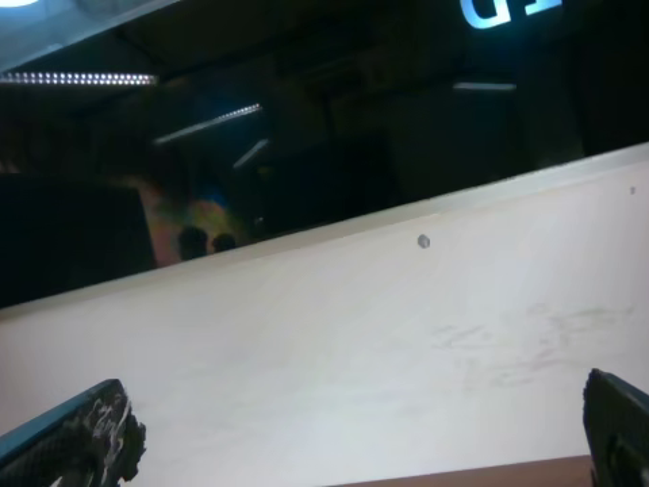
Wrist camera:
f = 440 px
Depth reading at the spot at pixel (522, 267)? 0.598 m
How far back from the lens is the spot at pixel (452, 448)? 0.631 m
Give me the range from the camera to the spot at pixel (511, 111). 0.612 m
Give an estimate of the distance between the spot at pixel (625, 282) and the spot at pixel (445, 447). 0.339 m
Give me the depth of the spot at pixel (445, 447). 0.633 m
In the actual world, the spot at pixel (452, 448) is how far from the spot at pixel (490, 261)? 0.278 m
Depth of the spot at pixel (490, 261) from the viewer? 0.609 m
